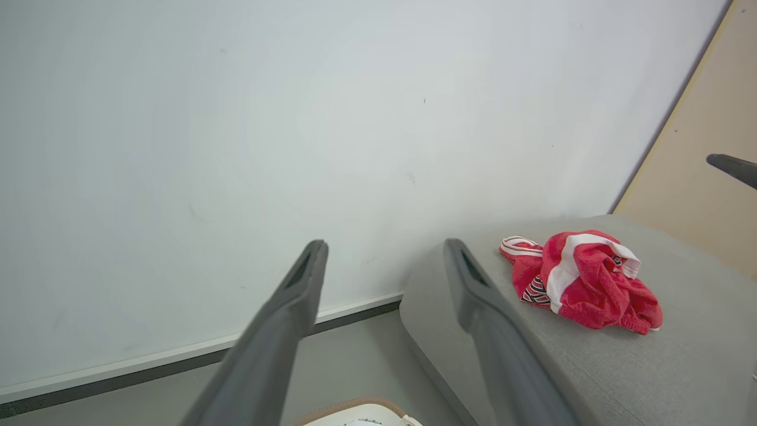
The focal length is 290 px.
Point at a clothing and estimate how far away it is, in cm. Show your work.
Pixel: (574, 274)
Edge pixels: (567, 318), (601, 232)
Size in pixels = √((601 − 567)² + (318 − 232)²) = 92 px
Actual size ≈ 14.8 cm
Distance = focal length × actual size / size in pixels = 290 × 14.8 / 92 = 46.7 cm
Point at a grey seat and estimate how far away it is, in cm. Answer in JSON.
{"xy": [666, 377], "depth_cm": 38.5}
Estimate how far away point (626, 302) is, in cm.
39.7
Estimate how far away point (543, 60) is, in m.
0.683
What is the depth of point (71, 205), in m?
0.366
